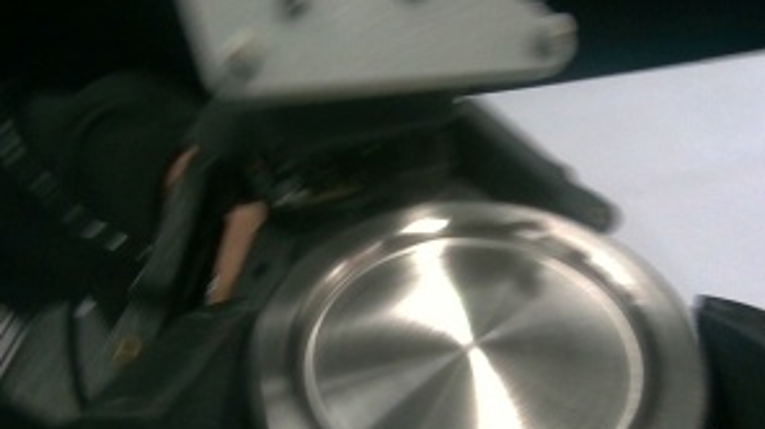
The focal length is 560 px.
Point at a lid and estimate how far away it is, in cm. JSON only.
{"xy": [479, 376], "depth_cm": 7.9}
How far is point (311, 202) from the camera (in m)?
0.141
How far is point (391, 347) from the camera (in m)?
0.082
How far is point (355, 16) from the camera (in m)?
0.092
